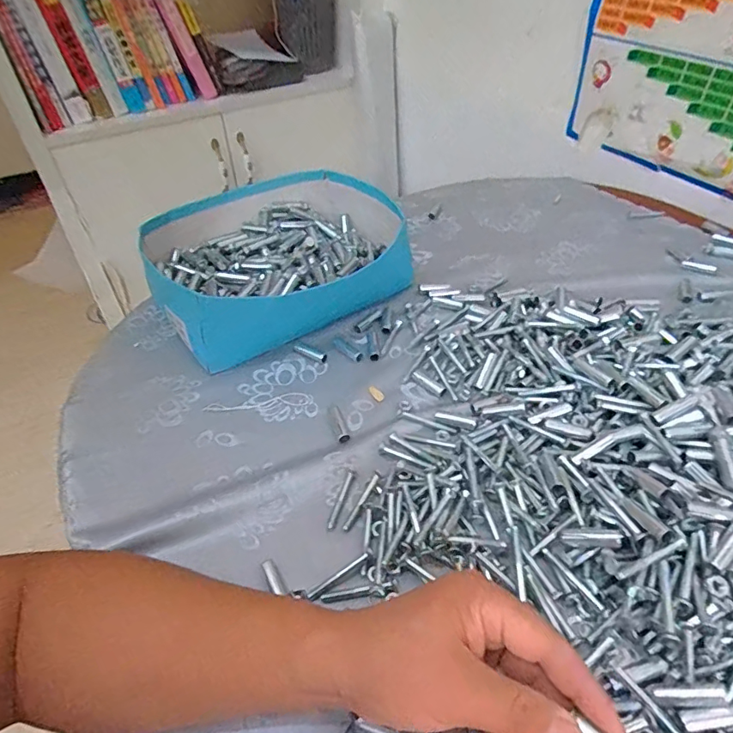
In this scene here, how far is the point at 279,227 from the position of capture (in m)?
0.67

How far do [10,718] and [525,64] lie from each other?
1.42 m

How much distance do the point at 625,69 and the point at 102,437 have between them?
0.87 m

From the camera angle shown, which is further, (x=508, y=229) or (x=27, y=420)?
(x=27, y=420)

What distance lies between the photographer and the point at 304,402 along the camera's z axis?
1.649 feet

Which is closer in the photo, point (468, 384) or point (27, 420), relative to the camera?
point (468, 384)

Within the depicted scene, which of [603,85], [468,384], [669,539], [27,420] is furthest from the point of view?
[27,420]

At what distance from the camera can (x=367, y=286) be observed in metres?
0.57

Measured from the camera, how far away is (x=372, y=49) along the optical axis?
1189mm

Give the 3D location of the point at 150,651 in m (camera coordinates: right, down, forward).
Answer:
(-0.118, 0.155, 0.273)

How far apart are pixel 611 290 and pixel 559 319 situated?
0.14m

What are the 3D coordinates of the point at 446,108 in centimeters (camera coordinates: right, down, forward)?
(20.7, -66.6, 129.7)

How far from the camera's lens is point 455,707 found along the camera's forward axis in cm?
23.1

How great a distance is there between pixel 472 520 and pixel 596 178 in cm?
71.6

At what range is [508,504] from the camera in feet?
1.29

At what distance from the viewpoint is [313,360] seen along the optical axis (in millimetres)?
543

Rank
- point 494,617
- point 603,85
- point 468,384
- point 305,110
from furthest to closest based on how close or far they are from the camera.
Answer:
1. point 305,110
2. point 603,85
3. point 468,384
4. point 494,617

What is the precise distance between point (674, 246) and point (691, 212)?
12.0cm

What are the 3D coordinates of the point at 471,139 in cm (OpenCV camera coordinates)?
(27.7, -59.7, 132.1)

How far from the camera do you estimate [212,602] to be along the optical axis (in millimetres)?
293

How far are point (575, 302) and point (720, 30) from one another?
429 millimetres

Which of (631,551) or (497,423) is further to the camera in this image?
(497,423)

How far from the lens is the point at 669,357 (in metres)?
0.49
